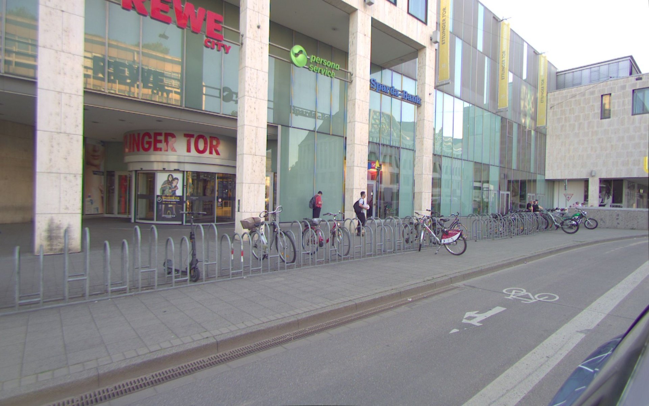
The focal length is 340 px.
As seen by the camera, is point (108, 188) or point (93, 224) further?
point (108, 188)

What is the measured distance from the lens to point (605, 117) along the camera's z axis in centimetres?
3508

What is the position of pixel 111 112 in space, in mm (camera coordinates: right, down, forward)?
(-7632, -3038, 12260)

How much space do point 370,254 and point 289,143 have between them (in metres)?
8.56

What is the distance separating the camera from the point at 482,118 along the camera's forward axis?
2841 cm

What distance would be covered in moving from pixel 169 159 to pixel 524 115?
1342 inches

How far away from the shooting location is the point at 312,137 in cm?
1682

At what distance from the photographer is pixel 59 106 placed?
7.80m

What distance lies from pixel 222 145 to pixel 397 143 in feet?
35.5

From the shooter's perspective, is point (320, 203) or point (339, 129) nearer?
point (320, 203)

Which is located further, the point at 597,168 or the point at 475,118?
the point at 597,168

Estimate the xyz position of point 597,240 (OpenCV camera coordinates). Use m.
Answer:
(10.57, 1.50, 12.79)

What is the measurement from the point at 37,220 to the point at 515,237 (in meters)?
15.4

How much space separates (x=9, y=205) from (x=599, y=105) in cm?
4862

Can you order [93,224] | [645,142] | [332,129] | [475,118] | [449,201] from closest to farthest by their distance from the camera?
[93,224] → [332,129] → [449,201] → [475,118] → [645,142]

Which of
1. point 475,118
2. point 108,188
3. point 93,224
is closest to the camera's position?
point 93,224

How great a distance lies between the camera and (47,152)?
25.3 ft

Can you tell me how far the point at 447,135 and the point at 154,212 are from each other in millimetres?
20207

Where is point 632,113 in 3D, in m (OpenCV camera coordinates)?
(31.17, -8.19, 33.49)

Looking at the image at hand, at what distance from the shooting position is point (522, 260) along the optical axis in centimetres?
843

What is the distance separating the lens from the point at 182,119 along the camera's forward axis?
43.7 ft

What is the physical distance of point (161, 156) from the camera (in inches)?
588

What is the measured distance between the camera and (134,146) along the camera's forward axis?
15303mm
